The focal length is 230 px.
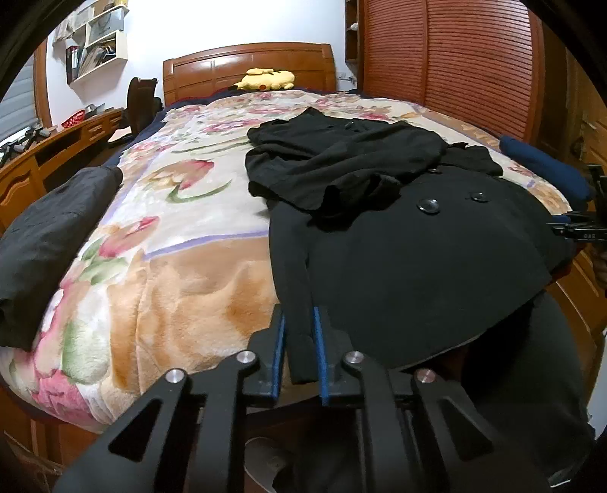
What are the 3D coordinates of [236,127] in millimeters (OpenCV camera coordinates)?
(-200, -384, 626)

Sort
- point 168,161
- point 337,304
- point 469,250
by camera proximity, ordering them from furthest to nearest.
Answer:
point 168,161, point 469,250, point 337,304

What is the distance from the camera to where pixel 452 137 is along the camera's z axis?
582 mm

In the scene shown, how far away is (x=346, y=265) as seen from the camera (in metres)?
0.150

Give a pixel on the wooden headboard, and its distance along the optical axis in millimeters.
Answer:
(247,65), 1375 millimeters

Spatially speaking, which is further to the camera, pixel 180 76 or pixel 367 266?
pixel 180 76

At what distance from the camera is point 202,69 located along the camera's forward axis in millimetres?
1291

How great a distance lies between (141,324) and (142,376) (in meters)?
0.035

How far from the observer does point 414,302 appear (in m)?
0.129

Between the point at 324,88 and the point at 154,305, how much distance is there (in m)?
2.109

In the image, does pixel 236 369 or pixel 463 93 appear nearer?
pixel 236 369

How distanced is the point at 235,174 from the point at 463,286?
1.060ft

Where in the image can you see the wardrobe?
(448, 65)

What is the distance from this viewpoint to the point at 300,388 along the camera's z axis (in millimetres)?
101

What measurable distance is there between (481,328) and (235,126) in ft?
2.493

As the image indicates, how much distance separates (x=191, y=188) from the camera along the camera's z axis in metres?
0.305

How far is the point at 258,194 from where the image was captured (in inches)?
8.08

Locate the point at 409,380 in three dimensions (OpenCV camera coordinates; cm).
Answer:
(3.6, 4.3, 6.2)

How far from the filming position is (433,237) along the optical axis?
0.542 ft
